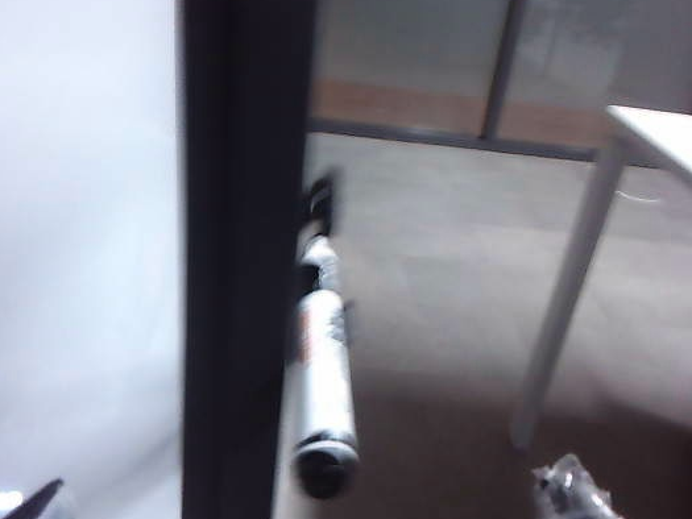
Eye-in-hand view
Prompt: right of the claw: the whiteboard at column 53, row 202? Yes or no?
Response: no

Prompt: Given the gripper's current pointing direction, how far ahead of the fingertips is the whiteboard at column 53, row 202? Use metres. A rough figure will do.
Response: 0.10 m

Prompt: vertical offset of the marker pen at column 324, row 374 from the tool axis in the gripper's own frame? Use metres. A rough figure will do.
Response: down 0.04 m

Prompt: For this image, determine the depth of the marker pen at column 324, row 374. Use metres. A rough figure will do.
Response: 0.18 m

